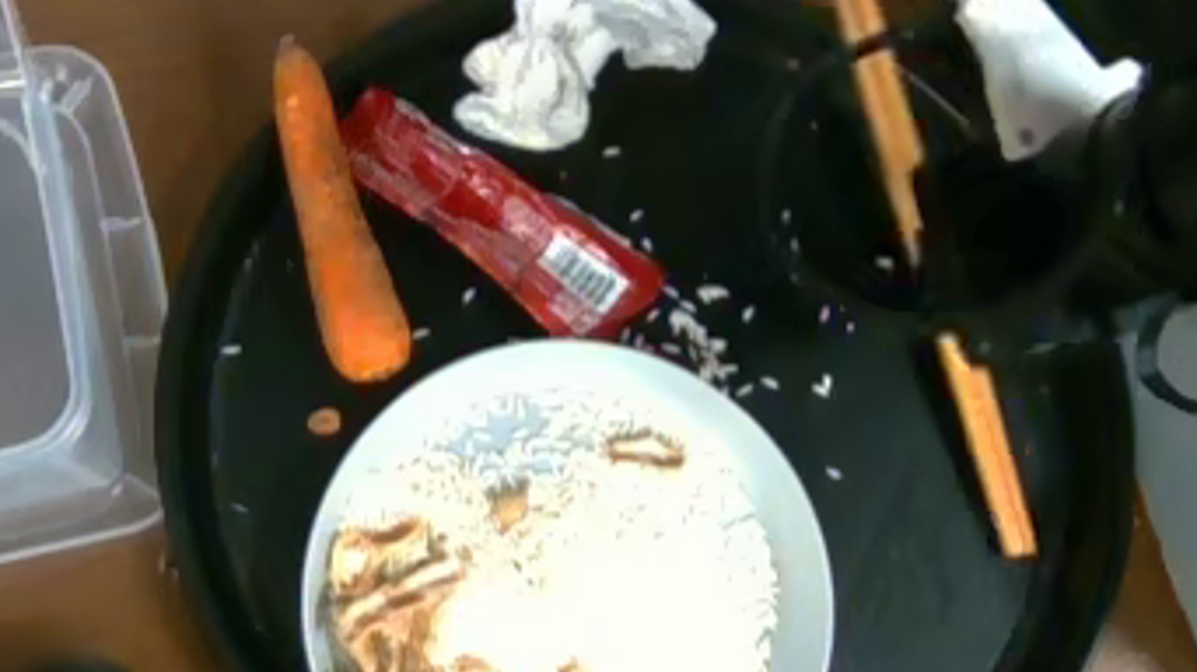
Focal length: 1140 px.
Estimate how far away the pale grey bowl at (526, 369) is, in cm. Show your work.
Physical size: about 18.6 cm
Edge pixels: (302, 609), (831, 609)
Apparent size = 831 - 302 = 529 px
Depth = focal length * physical size / apparent size = 1140 * 18.6 / 529 = 40.1 cm
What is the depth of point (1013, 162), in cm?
34.8
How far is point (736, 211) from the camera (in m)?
0.46
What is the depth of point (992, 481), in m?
0.44
